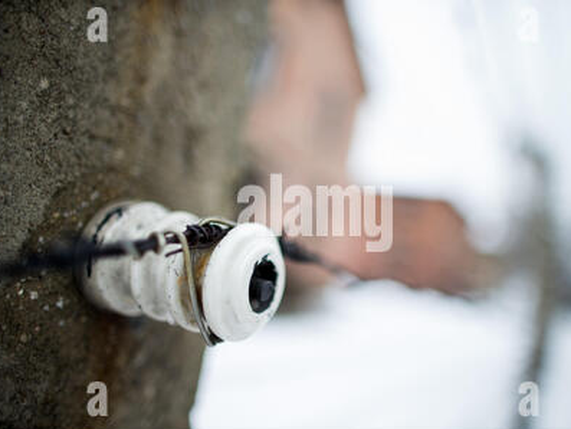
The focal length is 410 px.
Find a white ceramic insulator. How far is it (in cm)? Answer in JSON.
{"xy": [170, 274], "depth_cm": 13.5}
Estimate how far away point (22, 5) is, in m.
0.12
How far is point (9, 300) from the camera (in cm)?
13.1
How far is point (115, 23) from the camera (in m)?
0.16
